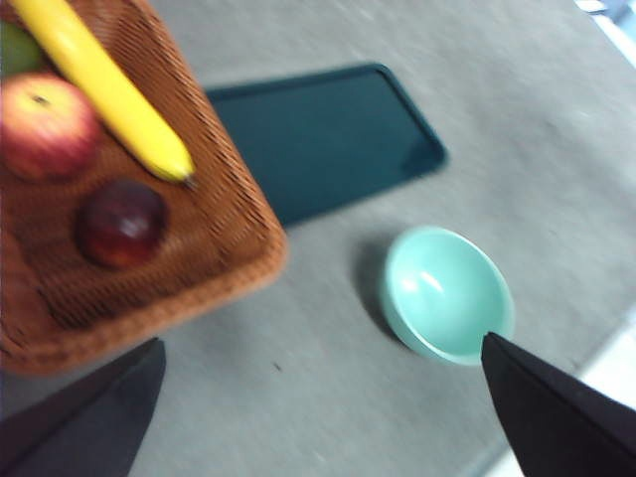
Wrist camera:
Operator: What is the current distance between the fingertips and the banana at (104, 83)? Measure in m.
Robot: I'd put it at 0.325 metres.
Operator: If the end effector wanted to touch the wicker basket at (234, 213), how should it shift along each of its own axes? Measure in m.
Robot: It's 0.075 metres to the left, 0.036 metres down and 0.242 metres forward.
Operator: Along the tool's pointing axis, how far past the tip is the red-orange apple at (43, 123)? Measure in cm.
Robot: About 20.3 centimetres.
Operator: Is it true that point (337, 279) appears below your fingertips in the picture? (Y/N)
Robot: N.
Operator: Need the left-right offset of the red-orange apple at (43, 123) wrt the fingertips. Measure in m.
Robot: 0.188 metres to the left, roughly.
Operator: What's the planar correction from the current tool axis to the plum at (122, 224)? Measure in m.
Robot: To line the gripper up with the plum at (122, 224) in its own frame, it should move 0.134 metres to the left and 0.024 metres down.
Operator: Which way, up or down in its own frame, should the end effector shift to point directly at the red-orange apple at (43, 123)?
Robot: Go up.
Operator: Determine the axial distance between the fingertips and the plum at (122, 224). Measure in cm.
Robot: Approximately 17.7 centimetres.
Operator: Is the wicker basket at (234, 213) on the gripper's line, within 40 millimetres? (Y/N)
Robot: N.
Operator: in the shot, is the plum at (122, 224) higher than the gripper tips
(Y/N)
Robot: Y.
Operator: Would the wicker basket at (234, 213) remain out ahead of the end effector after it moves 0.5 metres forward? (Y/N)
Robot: N.
